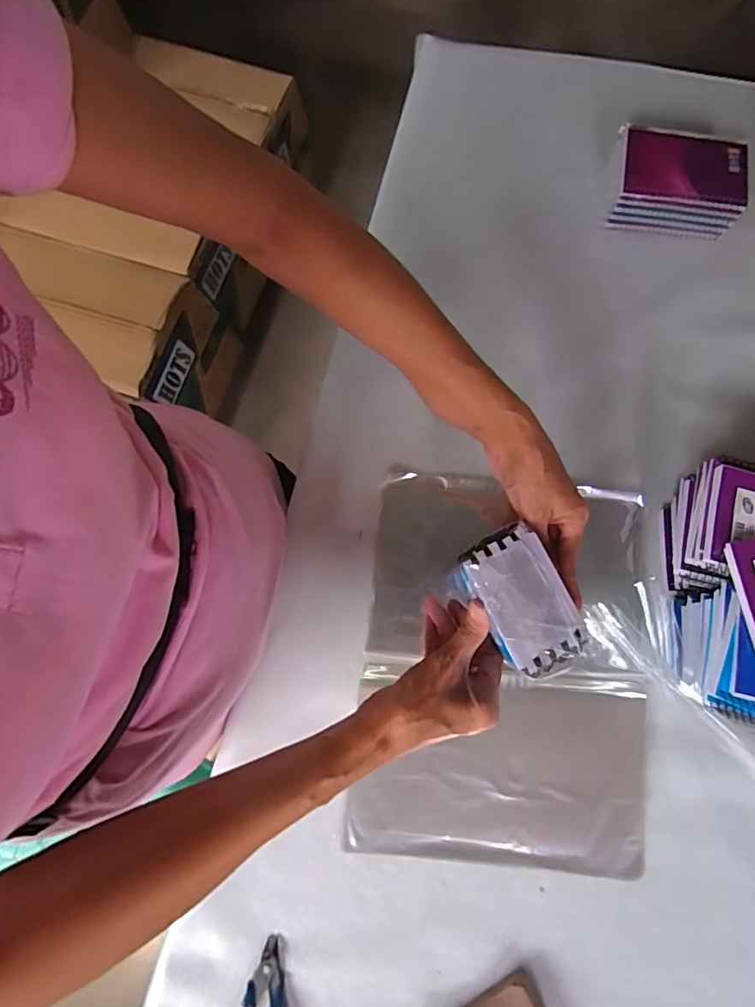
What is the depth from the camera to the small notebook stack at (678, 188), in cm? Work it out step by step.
Opposite edges: (620, 173), (749, 194)
Real size parallel to the image plane ~ 14.5 cm
Size in the image = sqrt((749 - 620)**2 + (194 - 173)**2) = 131 px
Focal length ~ 500 px
Depth = focal length * real size / size in the image = 500 * 14.5 / 131 = 55.3 cm
